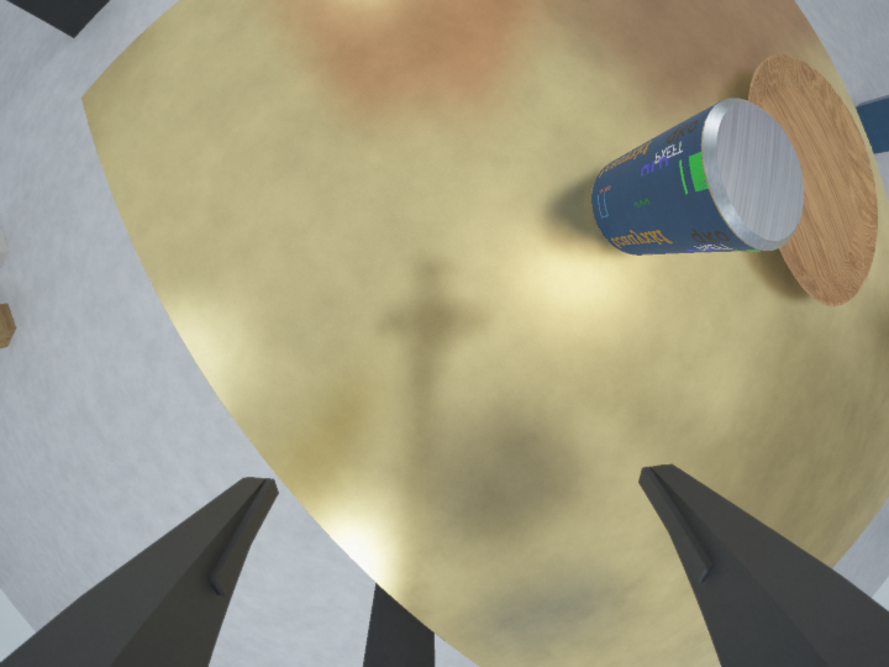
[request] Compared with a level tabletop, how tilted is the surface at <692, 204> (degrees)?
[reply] 90
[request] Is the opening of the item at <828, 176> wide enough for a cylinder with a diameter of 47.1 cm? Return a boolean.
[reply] false
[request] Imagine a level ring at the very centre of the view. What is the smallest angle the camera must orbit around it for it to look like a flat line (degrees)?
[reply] 81
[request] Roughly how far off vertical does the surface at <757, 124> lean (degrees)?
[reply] 90
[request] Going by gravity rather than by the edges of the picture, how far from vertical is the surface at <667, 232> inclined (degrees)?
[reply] 0
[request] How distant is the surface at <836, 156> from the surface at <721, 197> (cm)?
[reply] 33.8
